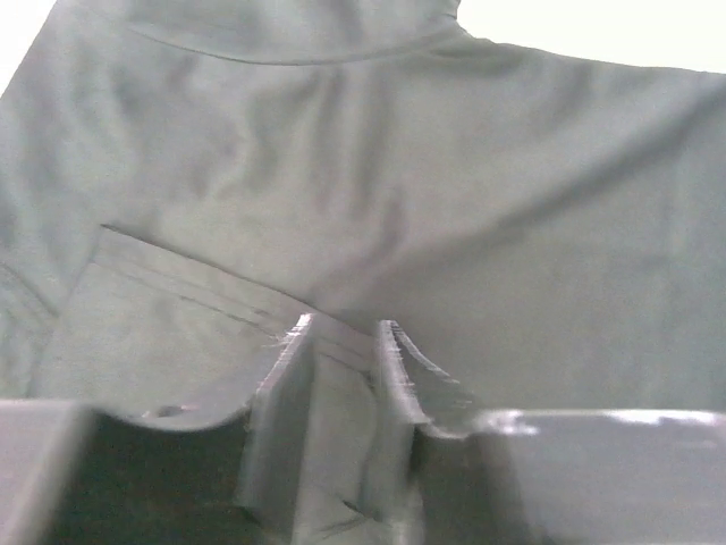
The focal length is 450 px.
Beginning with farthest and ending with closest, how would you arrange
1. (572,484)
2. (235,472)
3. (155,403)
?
(155,403) > (235,472) > (572,484)

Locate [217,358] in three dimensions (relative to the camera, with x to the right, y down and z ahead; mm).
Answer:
(-63, 35, 195)

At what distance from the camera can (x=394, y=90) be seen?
202mm

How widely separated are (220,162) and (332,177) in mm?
51

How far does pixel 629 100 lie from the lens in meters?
0.204

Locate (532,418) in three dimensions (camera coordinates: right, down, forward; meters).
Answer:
(0.013, 0.011, 0.033)

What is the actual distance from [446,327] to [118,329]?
5.68 inches

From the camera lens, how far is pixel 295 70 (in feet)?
0.660

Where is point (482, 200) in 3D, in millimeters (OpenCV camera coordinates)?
(55, -35, 201)

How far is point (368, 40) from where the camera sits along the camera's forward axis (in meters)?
0.202

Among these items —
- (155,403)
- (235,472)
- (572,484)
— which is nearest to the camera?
(572,484)

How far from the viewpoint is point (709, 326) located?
0.201 m

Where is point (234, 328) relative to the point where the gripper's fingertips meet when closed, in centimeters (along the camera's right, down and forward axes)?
(-5.0, 0.5, 4.6)

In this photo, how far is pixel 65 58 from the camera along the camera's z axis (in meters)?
0.199

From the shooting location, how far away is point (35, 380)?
19.3 centimetres

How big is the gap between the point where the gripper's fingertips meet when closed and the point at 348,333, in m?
0.048

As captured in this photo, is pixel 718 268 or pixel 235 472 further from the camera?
pixel 718 268

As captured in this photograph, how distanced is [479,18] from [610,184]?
0.320ft

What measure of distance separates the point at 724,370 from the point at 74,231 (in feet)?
0.981

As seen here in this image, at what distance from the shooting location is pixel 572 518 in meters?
0.029

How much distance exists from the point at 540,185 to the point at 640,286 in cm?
6.5

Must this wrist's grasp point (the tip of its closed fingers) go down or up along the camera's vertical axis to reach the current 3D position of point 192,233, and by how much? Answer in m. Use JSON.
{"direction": "up", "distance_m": 0.037}

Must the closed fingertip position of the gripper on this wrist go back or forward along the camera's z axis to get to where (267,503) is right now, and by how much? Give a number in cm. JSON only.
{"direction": "back", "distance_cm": 7.0}

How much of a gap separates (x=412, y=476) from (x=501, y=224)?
168 mm

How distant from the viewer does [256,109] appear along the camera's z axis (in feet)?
0.656

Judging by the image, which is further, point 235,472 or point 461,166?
point 461,166

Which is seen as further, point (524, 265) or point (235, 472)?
point (524, 265)
